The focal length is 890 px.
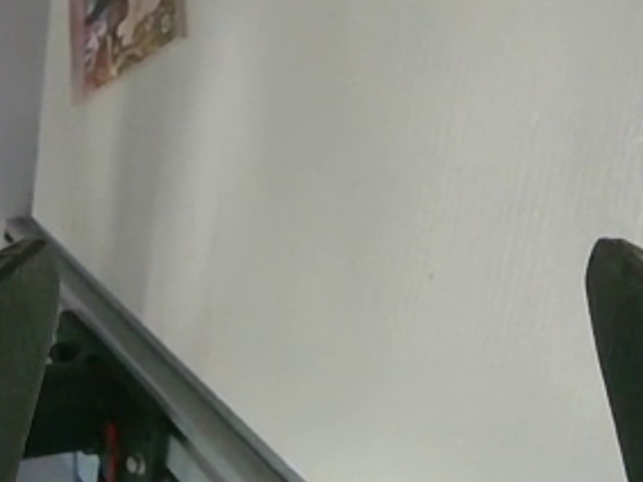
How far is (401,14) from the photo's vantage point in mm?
365

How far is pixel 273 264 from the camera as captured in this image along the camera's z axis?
462mm

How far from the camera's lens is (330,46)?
41.0 cm

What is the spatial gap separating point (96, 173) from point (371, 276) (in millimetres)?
345

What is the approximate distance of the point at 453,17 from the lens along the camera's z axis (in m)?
0.340

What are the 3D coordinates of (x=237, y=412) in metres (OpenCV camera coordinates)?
(-0.046, 0.092, 0.500)

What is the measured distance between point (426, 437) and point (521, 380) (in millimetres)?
62

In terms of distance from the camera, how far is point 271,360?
467 mm

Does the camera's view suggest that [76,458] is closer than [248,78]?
No

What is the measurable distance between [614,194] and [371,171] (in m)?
0.130

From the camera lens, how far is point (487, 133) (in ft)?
1.076

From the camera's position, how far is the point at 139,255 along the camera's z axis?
609mm

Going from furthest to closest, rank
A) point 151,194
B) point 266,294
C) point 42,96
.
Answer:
point 42,96 → point 151,194 → point 266,294

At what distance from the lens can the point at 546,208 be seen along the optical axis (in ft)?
1.002

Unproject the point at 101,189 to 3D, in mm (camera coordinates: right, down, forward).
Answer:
(-164, -39, 669)

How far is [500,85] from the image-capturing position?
1.049ft

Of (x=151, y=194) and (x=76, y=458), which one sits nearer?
(x=151, y=194)

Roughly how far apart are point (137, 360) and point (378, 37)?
1.048ft

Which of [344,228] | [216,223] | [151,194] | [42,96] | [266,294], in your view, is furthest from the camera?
[42,96]

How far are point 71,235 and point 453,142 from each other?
18.02 inches

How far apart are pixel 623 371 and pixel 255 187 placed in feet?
1.161

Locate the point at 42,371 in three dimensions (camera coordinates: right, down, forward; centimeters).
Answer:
(-4.5, 2.1, 14.7)

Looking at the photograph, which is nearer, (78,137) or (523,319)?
(523,319)
